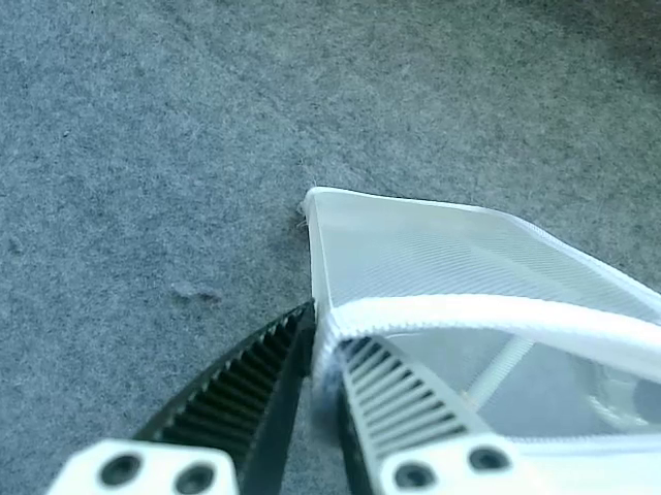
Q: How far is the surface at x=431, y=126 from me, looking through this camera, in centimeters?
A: Maybe 31.9 centimeters.
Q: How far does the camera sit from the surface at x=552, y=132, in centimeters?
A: Estimated at 31.9 centimeters.
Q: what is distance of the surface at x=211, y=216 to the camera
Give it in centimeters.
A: Roughly 30.2 centimeters.
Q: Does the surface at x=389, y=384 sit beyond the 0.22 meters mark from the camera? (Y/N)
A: N
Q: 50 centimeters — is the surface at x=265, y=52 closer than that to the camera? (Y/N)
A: Y
